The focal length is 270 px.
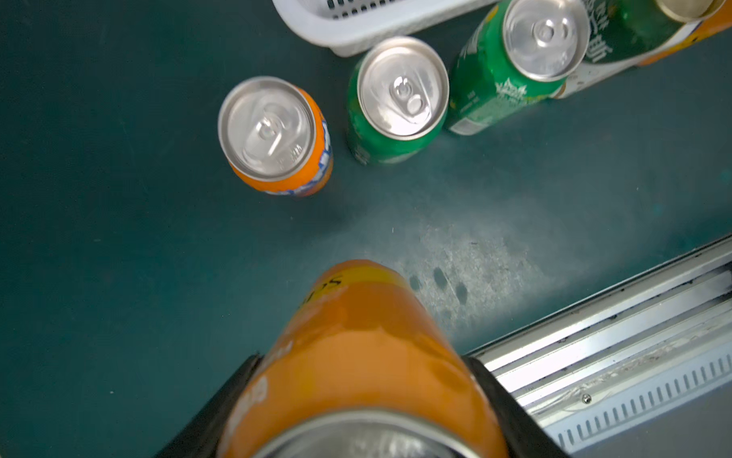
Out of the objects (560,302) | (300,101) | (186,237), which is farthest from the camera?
(560,302)

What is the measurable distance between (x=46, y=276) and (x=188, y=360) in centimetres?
15.0

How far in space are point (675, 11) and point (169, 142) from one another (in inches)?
15.28

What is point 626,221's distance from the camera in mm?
293

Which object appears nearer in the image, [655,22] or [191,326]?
[655,22]

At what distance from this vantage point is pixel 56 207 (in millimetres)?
249

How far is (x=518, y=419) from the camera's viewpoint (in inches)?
2.47

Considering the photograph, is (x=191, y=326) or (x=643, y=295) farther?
(x=643, y=295)

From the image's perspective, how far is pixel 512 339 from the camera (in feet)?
0.97

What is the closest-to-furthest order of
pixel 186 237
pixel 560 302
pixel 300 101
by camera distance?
pixel 300 101 → pixel 186 237 → pixel 560 302

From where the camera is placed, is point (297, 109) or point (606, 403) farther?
point (606, 403)

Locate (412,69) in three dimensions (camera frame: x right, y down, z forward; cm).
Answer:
(2.7, -8.7, 15.6)

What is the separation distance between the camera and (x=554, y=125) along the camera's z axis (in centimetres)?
27.8

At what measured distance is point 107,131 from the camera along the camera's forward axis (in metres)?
0.25

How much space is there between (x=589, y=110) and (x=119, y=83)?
0.46 meters

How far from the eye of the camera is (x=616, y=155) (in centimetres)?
28.6

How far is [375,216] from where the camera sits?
0.27 metres

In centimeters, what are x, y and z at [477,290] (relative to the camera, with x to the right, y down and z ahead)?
(11.7, 6.0, 28.7)

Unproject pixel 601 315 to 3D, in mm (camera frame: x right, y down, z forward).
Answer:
(253, 87, 295)

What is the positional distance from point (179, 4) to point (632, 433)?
62.7cm

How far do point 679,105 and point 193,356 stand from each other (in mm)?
560

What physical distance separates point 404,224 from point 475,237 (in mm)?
76

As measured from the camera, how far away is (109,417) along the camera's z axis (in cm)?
26.9
